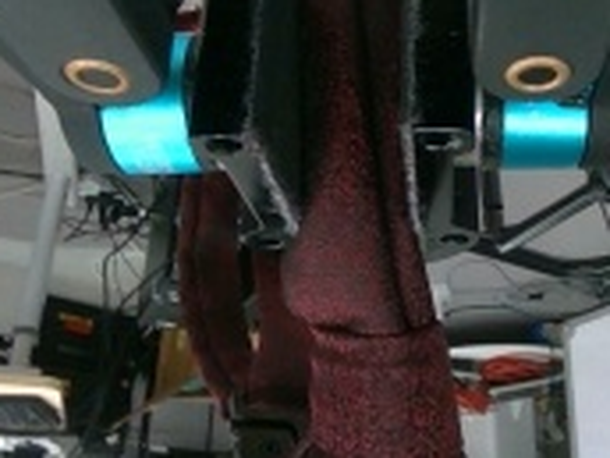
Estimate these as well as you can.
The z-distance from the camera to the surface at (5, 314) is 169 centimeters.
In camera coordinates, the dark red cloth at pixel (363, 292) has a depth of 9 centimeters.
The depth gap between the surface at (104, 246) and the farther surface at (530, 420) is 58 centimeters.
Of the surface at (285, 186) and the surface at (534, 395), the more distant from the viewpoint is the surface at (534, 395).
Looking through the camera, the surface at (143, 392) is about 270 centimeters away.
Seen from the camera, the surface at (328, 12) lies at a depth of 10 centimeters.
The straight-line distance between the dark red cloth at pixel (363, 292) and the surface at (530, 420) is 303 centimeters.
